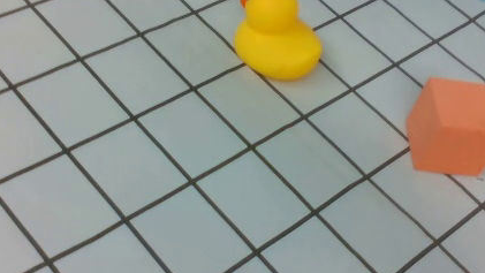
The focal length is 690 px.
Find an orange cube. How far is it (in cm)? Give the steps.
Location: (456, 126)
Edges: (451, 172), (462, 81)
Size in the image = √((462 − 451)² + (172 − 81)²) = 92 px
Real size ≈ 5.0 cm
Distance from the camera = focal length × real size ÷ size in the image = 690 × 5.0 ÷ 92 = 37.5 cm
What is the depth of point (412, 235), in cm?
35.5
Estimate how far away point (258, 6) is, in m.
0.380
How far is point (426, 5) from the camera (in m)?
0.477
